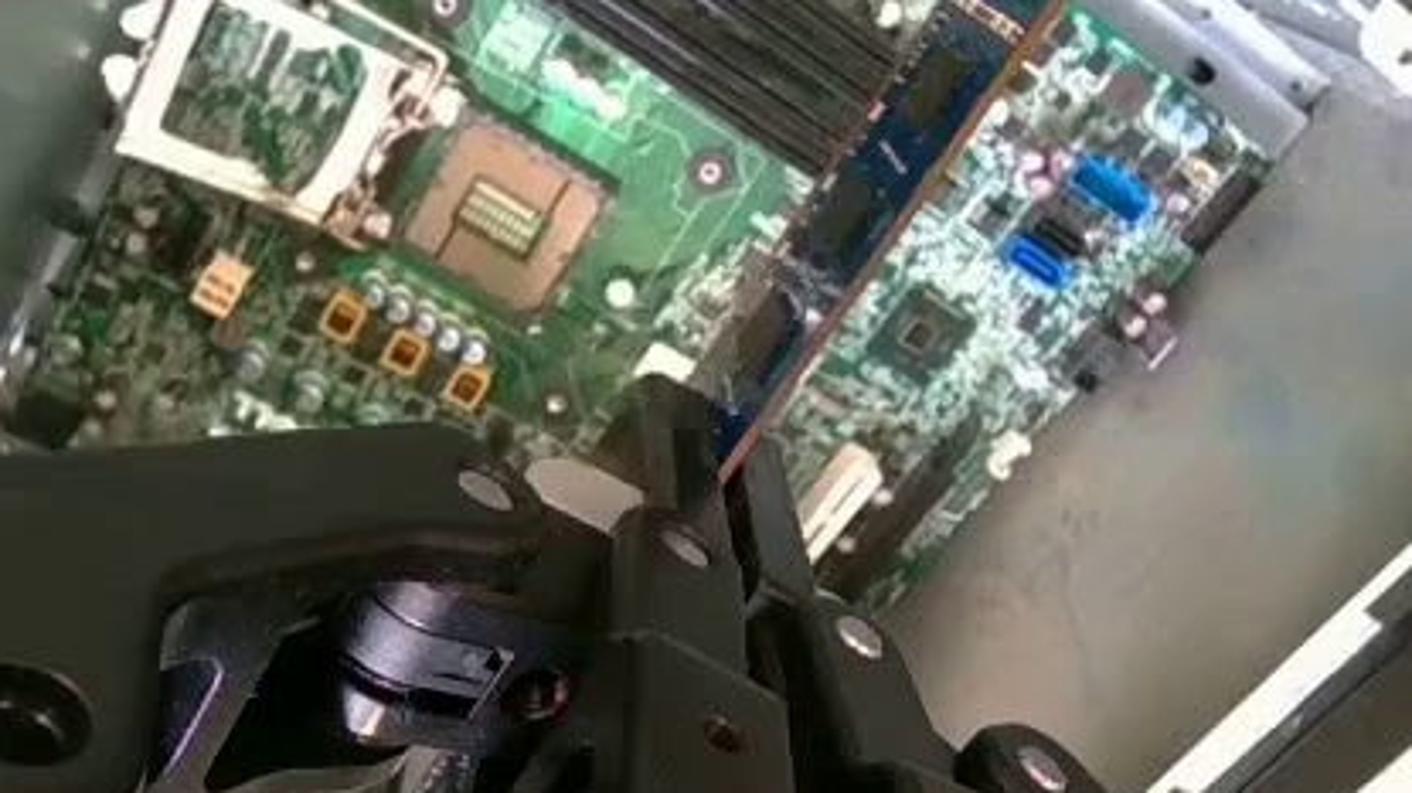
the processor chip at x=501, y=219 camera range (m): 0.340
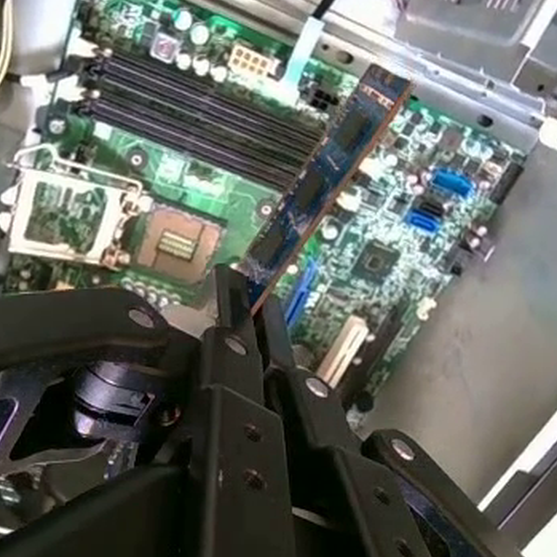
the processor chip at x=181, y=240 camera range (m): 0.355
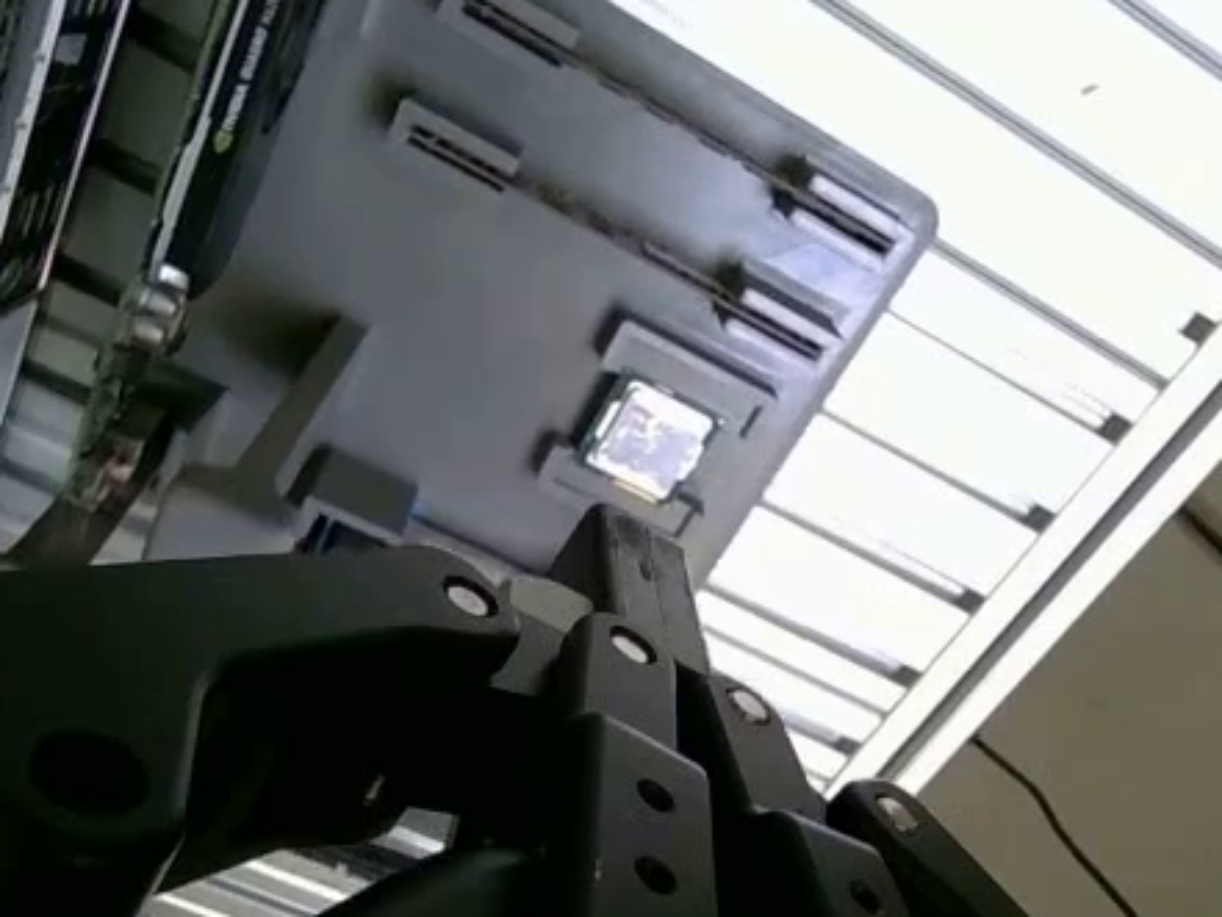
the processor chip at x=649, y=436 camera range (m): 0.356
